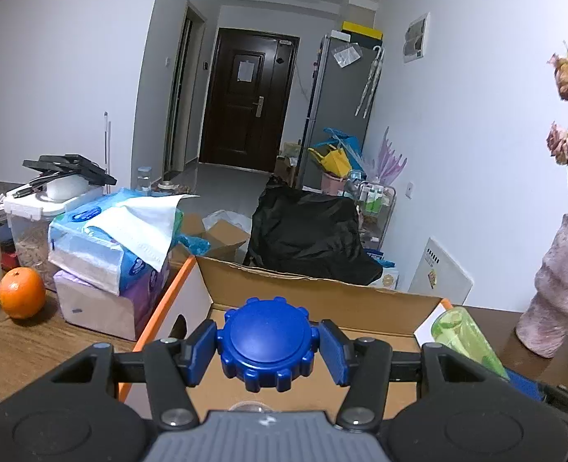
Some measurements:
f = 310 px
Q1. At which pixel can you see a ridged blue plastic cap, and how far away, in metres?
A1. [268, 343], 0.14m

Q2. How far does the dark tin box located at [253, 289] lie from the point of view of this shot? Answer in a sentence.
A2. The camera can't see the dark tin box from here.

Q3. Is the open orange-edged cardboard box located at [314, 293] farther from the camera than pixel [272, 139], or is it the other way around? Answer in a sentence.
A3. Comparing how far the open orange-edged cardboard box located at [314, 293] and pixel [272, 139] are from the camera, the farther is pixel [272, 139].

